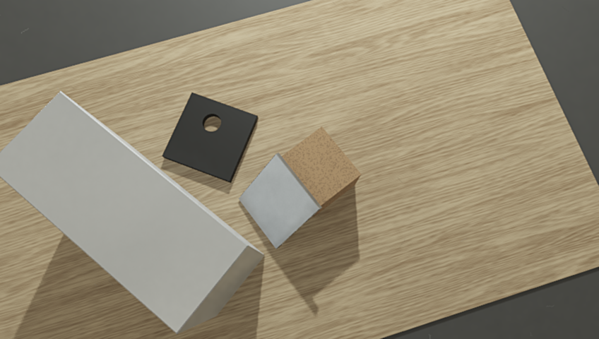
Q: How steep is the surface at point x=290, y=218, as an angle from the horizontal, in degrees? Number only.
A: 47
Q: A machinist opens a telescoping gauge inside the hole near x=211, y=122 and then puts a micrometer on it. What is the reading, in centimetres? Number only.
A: 2.0
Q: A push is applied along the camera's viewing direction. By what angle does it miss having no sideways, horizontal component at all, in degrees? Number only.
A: 14
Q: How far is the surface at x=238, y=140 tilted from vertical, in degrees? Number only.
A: 90
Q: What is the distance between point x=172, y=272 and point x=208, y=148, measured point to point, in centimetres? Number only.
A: 18.4
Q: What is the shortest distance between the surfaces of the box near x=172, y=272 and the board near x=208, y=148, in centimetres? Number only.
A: 1.2
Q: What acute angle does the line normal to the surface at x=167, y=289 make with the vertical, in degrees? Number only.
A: 0
